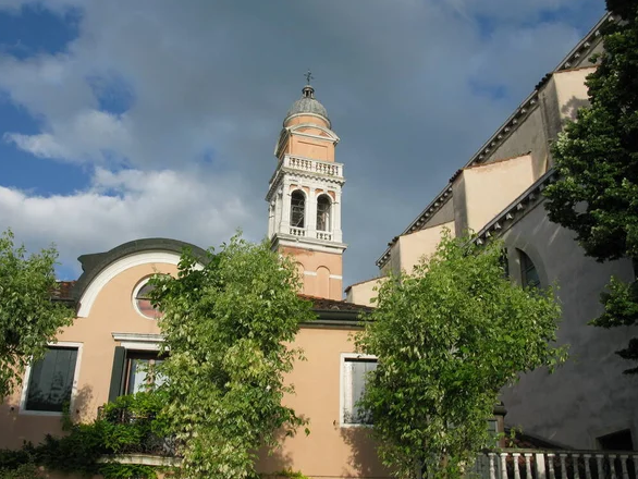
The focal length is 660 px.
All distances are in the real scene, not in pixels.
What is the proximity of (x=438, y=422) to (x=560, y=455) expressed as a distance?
355cm

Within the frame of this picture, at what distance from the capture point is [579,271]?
17960 millimetres

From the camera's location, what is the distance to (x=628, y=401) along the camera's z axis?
15.6 m

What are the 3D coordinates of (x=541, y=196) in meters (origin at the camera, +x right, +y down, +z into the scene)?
(6.87, -1.33, 20.32)

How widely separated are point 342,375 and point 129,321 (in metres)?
5.02

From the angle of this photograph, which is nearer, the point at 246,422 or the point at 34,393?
the point at 246,422

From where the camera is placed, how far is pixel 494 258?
12471 millimetres

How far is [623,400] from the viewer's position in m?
15.8

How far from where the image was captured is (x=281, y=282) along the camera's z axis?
1207cm

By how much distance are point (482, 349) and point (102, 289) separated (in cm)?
874

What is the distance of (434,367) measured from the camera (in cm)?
1100

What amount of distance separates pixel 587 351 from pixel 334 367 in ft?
23.0

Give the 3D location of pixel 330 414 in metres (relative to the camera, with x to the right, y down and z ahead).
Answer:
(0.25, 3.89, 14.66)

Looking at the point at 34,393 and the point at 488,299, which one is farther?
the point at 34,393

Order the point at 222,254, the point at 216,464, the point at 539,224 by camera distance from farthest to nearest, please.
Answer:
the point at 539,224
the point at 222,254
the point at 216,464

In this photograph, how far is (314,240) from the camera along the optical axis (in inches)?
1816

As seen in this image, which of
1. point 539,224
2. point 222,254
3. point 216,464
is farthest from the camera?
point 539,224

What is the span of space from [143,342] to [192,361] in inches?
152

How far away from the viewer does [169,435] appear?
13.4 meters

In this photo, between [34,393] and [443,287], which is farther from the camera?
[34,393]

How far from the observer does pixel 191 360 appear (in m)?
11.4

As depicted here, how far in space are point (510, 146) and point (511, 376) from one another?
16.9m

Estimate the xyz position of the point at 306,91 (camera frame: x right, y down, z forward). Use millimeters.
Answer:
(-1023, -12046, 53767)
